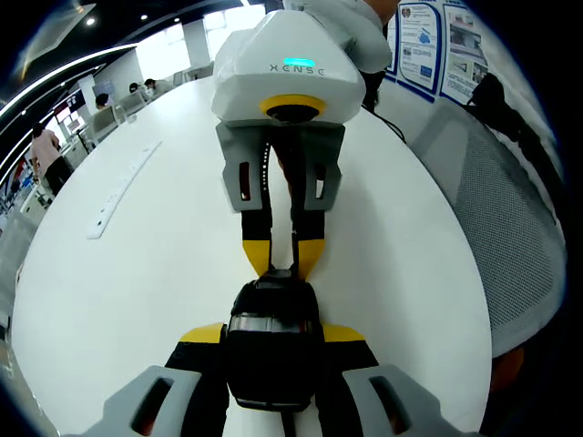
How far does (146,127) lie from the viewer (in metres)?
0.521

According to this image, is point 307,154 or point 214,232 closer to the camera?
point 307,154

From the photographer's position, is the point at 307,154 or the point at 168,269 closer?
the point at 307,154

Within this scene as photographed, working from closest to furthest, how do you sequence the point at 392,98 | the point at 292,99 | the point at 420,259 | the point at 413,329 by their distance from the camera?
the point at 292,99, the point at 413,329, the point at 420,259, the point at 392,98

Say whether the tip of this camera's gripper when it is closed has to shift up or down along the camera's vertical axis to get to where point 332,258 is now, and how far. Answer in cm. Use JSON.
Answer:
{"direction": "up", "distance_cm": 3.1}

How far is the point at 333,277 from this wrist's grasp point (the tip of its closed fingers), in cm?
8.2

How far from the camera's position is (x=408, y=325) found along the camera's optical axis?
142 millimetres

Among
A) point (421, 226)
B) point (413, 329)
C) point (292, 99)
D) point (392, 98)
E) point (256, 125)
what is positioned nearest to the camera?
point (292, 99)

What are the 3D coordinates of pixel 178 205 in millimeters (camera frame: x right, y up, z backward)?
(-145, 37, -249)

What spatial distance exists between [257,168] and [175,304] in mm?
155

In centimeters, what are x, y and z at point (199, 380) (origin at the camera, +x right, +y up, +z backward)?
(-2.9, -5.4, -5.0)

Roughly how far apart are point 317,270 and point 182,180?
25.2cm

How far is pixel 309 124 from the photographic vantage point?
0.113m

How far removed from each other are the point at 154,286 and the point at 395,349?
25.8 cm

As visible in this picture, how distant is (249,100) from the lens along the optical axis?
65 mm

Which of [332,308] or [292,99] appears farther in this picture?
[332,308]

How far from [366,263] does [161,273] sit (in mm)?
226

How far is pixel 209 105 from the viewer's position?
0.550m

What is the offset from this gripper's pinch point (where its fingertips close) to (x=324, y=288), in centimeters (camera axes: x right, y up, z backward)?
(3.9, 0.5, -5.8)

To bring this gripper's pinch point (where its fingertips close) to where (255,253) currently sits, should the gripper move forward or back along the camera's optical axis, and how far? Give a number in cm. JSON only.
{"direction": "forward", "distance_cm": 3.3}

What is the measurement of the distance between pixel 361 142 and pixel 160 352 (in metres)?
0.450

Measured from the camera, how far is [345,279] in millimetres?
177

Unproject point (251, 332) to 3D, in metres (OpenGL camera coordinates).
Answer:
(-0.013, -0.045, -0.077)

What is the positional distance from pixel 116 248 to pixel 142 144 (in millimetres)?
386

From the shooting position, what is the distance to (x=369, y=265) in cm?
18.4

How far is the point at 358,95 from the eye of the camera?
58 millimetres

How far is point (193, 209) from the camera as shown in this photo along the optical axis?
0.241 meters
